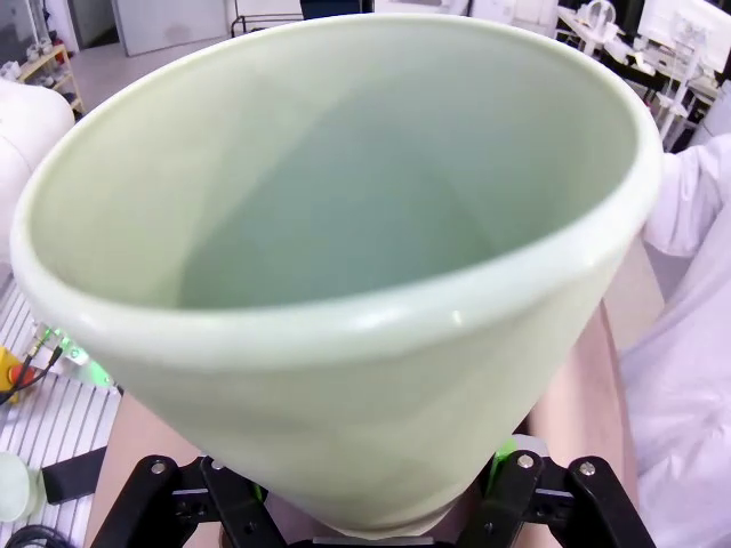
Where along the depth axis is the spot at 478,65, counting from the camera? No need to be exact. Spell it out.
Three inches
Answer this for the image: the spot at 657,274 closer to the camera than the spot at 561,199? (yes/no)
No
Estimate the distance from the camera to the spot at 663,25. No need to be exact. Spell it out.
Sixty-three inches
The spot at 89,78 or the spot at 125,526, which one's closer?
The spot at 125,526
